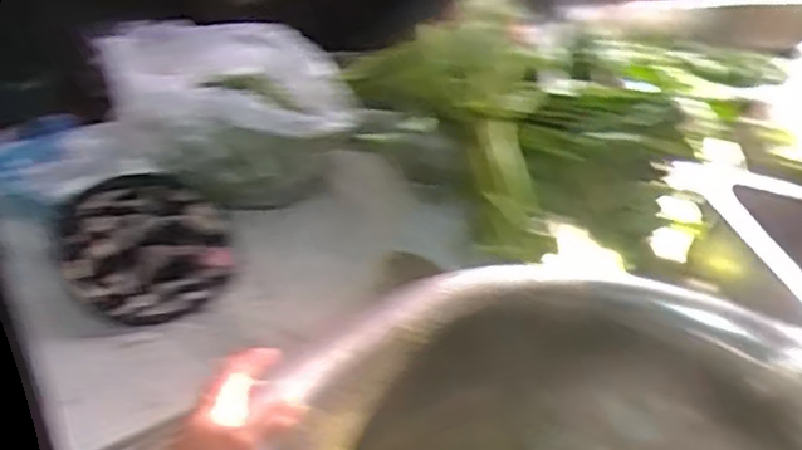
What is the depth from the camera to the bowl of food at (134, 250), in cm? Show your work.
Edge pixels: (57, 249), (232, 250)
Real size across the view ≈ 19.9 cm
Size in pixels = sqrt((232 - 57)^2 + (250 - 249)^2) = 175 px
Focal length ≈ 810 px
Depth = focal length * real size / size in pixels = 810 * 19.9 / 175 = 92.1 cm
